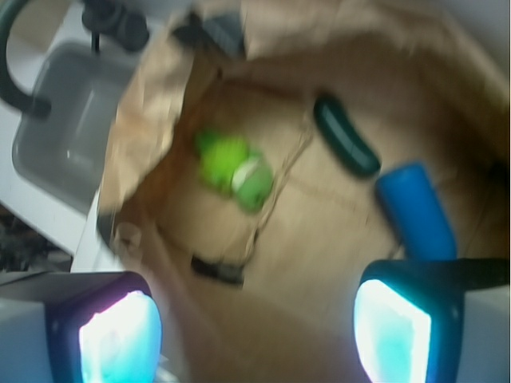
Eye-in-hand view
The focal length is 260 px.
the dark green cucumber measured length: 73 millimetres
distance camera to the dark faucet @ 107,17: 252 millimetres
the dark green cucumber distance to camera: 204 millimetres
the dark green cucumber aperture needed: 22 millimetres
